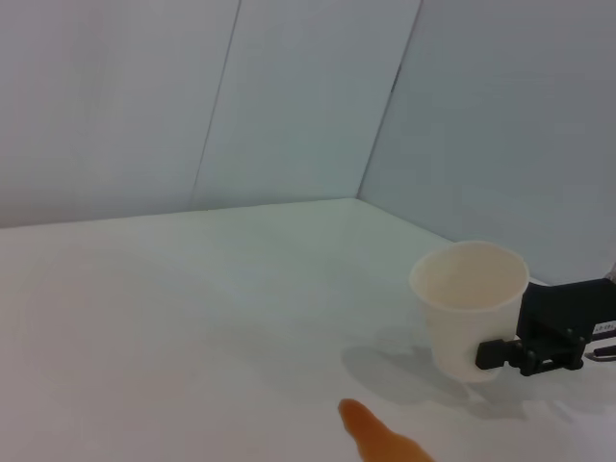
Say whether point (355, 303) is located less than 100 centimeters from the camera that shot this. Yes.
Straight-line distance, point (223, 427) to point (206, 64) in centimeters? 37.8
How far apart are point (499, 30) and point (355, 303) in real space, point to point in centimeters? 49.9
